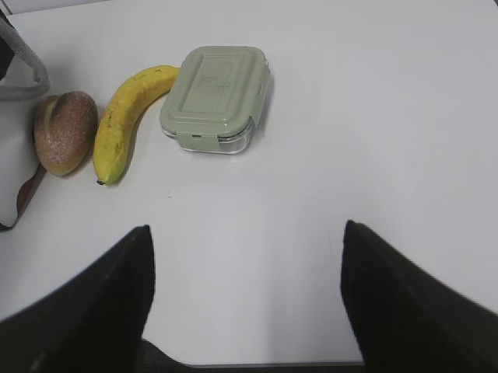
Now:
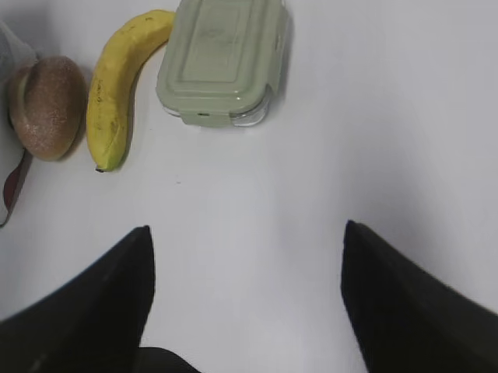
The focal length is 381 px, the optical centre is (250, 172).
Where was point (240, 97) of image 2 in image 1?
[227, 124]
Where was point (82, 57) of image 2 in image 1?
[97, 99]
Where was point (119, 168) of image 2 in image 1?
[117, 183]
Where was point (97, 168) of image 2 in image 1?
[98, 180]
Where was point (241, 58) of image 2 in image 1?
[231, 97]
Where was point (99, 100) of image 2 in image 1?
[108, 126]
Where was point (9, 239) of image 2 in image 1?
[10, 240]
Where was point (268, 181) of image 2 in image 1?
[246, 196]
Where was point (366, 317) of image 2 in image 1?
on the gripper
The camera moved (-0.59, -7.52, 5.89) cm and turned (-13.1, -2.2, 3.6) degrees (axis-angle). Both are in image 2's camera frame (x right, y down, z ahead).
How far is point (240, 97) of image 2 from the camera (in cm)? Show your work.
In image 1: (227, 124)
Lens distortion: small
Without the rotation = (227, 124) rotated by (13.1, 2.2, -3.6) degrees = (235, 33)
Disparity in y = 33 - 97 = -64 px
Pixels from centre = 33 - 172 = -139 px
Depth = (focal length · move down - pixels from centre · move ahead) / disparity = (381 · (-7.52) - (-139) · 5.89) / (-64) = (-2865.12 - (-818.71)) / (-64) = -2046.41 / (-64) = 32.0 cm
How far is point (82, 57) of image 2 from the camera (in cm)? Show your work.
In image 1: (97, 99)
Lens distortion: small
Without the rotation = (97, 99) rotated by (13.1, 2.2, -3.6) degrees = (96, 15)
Disparity in y = 15 - 57 = -42 px
Pixels from centre = 15 - 172 = -157 px
Depth = (focal length · move down - pixels from centre · move ahead) / disparity = (381 · (-7.52) - (-157) · 5.89) / (-42) = (-2865.12 - (-924.73)) / (-42) = -1940.39 / (-42) = 46.2 cm
